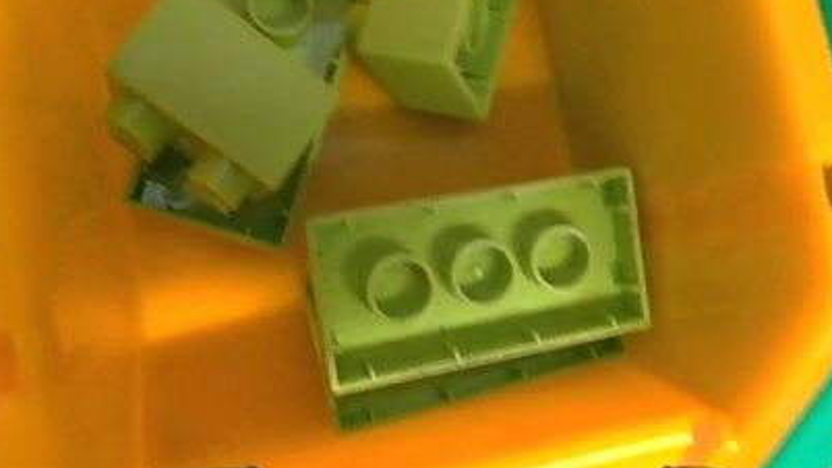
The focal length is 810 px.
Does the larger lime lego at <501, 276> measure less than 2 cm from side to side? Answer in JSON. -> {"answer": false}
Judging from the image, how far is the lime green brick at <441, 3> from the larger lime lego at <501, 276>? Answer in centimeters. A rough figure will do. Answer in JSON. -> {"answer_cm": 5}
